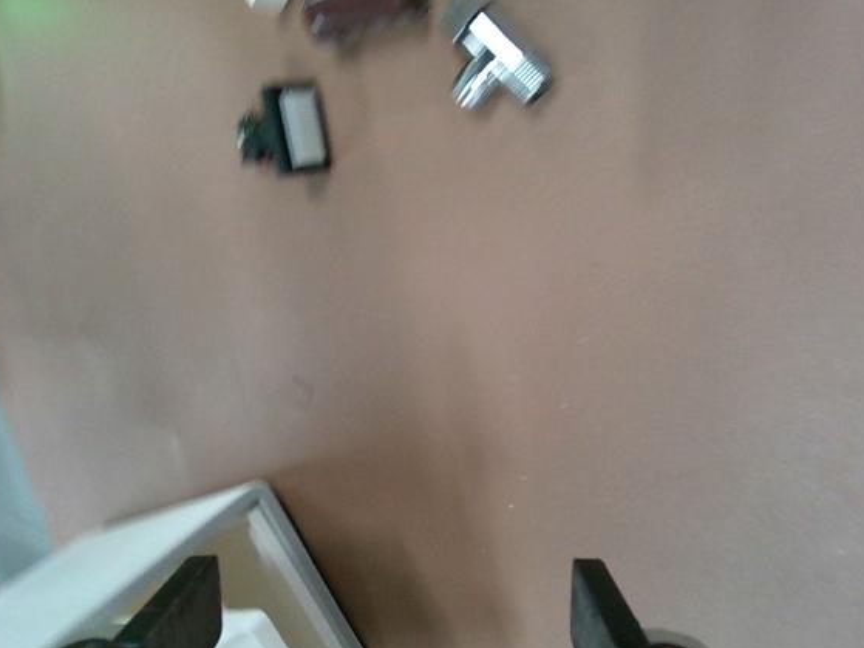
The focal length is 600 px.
Suppose you drive the end effector forward by 5.9 cm. Would you still come up short of the metal fitting at (x=496, y=67)? -> yep
wrist cam says up or down from the tool axis for the metal fitting at (x=496, y=67)? -> up
Please find the distance between the drawer at (x=277, y=600) and the gripper's fingertips. In centimetres, please. -> approximately 40.8 cm
To get my fingers lined up with the metal fitting at (x=496, y=67), which way and how far do I move sideways? In centimetres, please. -> right: 4.0 cm
